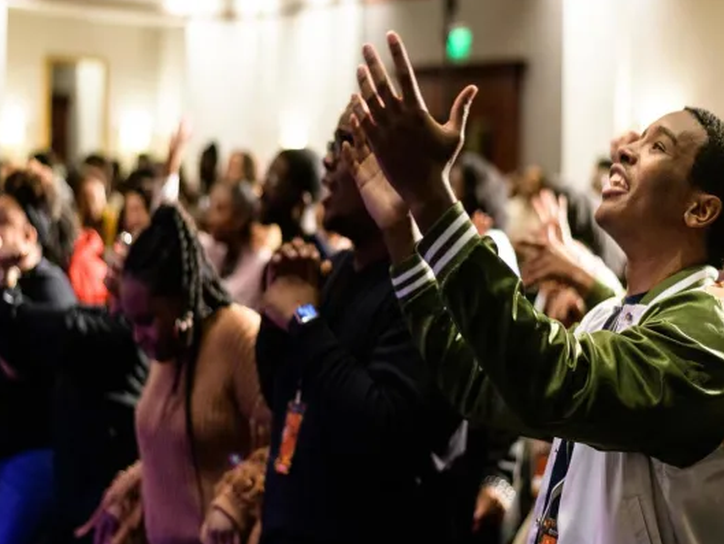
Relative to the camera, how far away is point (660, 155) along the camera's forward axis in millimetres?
1940

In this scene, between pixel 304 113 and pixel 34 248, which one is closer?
pixel 34 248

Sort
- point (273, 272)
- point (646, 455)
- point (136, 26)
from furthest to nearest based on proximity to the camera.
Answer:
point (136, 26), point (273, 272), point (646, 455)

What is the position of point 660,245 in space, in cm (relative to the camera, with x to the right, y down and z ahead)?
(46, -4, 193)

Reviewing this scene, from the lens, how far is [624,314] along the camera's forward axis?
6.45 feet

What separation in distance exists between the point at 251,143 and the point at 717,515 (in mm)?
14150

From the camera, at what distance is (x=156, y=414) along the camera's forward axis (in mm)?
3124

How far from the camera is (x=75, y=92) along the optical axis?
1837 cm

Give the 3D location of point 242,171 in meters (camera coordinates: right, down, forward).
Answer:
(-0.83, -0.70, 8.86)

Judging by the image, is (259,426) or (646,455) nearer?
(646,455)

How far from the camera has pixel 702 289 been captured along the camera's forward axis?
1859 mm

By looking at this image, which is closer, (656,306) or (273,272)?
(656,306)

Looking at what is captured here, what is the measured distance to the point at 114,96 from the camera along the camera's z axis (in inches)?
708

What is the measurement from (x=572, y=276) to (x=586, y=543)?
90 cm

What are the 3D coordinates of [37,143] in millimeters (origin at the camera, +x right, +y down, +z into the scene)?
(-4425, -1755, 17257)

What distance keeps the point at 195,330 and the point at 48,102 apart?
15.1 meters

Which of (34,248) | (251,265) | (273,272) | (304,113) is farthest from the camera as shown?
(304,113)

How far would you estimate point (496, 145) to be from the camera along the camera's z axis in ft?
41.6

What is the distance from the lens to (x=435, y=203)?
1.69 metres

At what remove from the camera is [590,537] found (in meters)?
1.84

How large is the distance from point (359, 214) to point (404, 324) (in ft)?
0.96

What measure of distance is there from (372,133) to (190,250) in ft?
5.35

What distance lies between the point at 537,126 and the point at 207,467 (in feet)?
30.8
